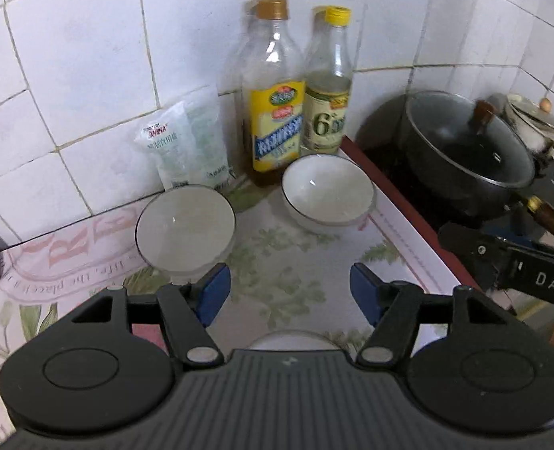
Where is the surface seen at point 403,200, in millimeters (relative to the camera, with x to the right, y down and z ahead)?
(192, -36, 428)

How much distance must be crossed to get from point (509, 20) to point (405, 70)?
43.4 cm

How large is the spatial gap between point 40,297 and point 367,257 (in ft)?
1.468

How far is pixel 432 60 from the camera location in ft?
1.546

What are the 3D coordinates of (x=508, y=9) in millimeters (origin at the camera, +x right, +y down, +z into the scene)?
(581, -527, 425)

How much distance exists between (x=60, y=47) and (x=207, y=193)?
0.248 metres

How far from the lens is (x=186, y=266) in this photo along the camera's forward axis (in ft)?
1.006

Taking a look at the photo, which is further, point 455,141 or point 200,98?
point 455,141

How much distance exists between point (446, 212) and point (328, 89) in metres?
0.254

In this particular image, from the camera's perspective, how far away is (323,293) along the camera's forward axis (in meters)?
0.342

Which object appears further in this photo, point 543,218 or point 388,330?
point 543,218

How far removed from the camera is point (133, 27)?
23.9 centimetres

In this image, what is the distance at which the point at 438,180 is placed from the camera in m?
0.378

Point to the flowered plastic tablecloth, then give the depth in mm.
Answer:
(292, 271), 357 mm

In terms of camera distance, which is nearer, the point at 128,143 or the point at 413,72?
the point at 128,143

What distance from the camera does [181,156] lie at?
35.1 centimetres

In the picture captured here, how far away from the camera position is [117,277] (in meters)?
0.339

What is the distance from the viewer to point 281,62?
0.310m
